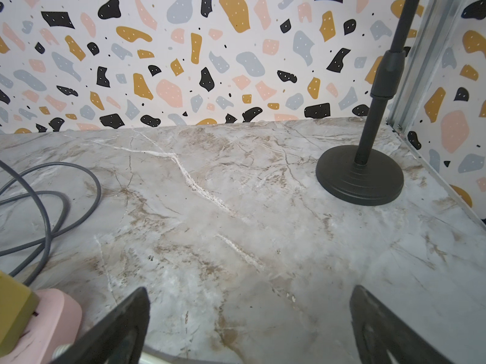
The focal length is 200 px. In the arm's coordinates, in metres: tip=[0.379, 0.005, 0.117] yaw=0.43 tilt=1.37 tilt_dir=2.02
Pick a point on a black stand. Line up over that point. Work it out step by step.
Black stand: pixel (359, 173)
Spot straight below the gripper: (259, 361)
Offset right in the image ≈ 0.141 m
Offset up in the image ≈ 0.182 m
Image right, in the arm's axes = (cos(yaw), sin(yaw)) = (cos(0.43), sin(0.43)) = (0.909, 0.417)
Image up, in the arm's axes = (-sin(yaw), cos(yaw)) = (-0.417, 0.909)
Move = offset right × image right + offset up × image up = 0.141 × (0.909, 0.417) + 0.182 × (-0.417, 0.909) = (0.052, 0.224) m
New position = tip + move = (0.379, 0.005) + (0.052, 0.224) = (0.431, 0.229) m
Length of the move = √(0.052² + 0.224²) = 0.230 m
Already lined up (within 0.02 m)? 0.230 ≥ 0.02, so no
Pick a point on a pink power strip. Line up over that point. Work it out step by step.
Pink power strip: pixel (51, 329)
Spot straight below the gripper: (259, 361)
Offset right in the image ≈ -0.160 m
Offset up in the image ≈ 0.013 m
Image right, in the arm's axes = (cos(yaw), sin(yaw)) = (cos(0.43), sin(0.43)) = (0.909, 0.417)
Image up, in the arm's axes = (-sin(yaw), cos(yaw)) = (-0.417, 0.909)
Move = offset right × image right + offset up × image up = -0.160 × (0.909, 0.417) + 0.013 × (-0.417, 0.909) = (-0.151, -0.055) m
New position = tip + move = (0.379, 0.005) + (-0.151, -0.055) = (0.228, -0.050) m
Length of the move = √((-0.151)² + (-0.055)²) = 0.161 m
Already lined up (within 0.02 m)? 0.161 ≥ 0.02, so no
